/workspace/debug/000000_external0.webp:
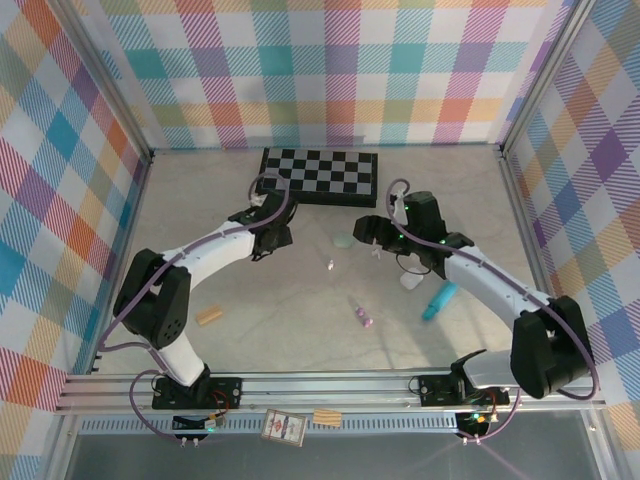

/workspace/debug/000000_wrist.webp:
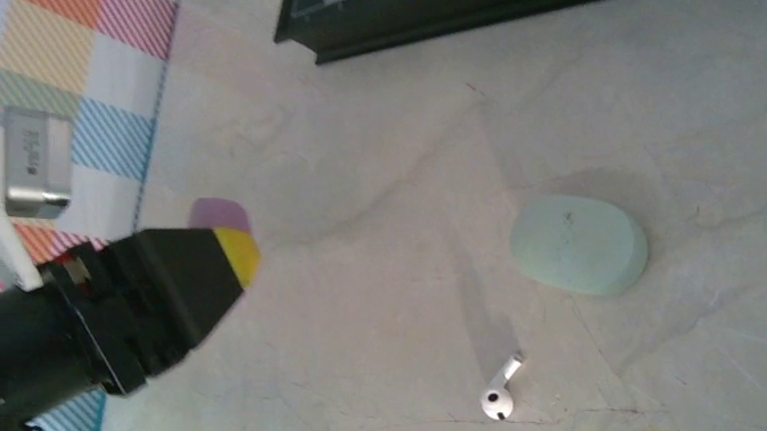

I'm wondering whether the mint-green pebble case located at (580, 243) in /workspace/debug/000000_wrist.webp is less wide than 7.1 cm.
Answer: yes
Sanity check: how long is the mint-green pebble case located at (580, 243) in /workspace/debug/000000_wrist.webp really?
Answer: 6.1 cm
